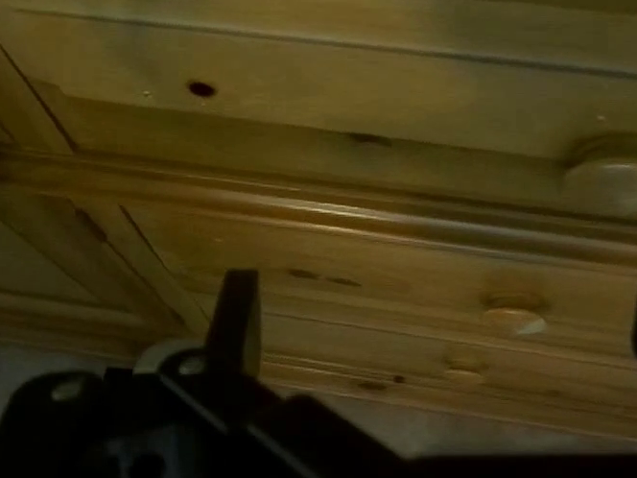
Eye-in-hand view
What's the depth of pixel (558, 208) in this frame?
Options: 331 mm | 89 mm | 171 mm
331 mm

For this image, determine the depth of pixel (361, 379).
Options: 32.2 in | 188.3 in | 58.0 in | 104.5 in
32.2 in

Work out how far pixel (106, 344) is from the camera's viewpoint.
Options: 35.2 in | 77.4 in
35.2 in

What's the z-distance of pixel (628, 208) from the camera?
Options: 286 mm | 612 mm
286 mm

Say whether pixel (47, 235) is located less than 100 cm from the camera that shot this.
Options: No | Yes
Yes

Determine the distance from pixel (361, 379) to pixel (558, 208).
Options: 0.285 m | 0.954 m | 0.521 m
0.521 m

